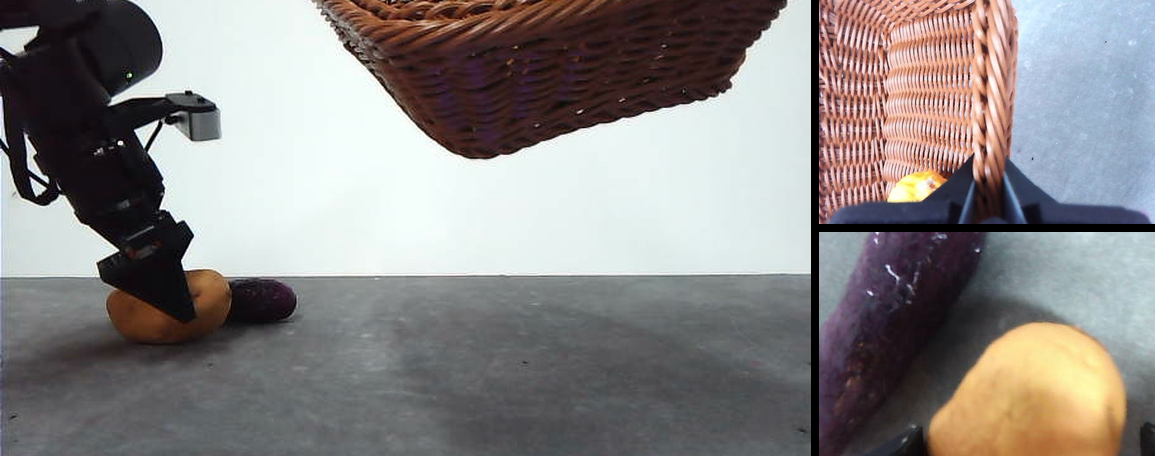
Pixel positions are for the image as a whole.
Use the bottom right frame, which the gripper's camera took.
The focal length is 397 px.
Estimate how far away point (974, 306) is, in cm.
19.2
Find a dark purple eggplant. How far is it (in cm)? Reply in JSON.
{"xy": [888, 314], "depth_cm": 16.4}
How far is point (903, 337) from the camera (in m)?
0.170
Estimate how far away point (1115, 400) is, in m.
0.118
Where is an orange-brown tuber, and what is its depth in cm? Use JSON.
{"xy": [1022, 437], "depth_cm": 11.2}
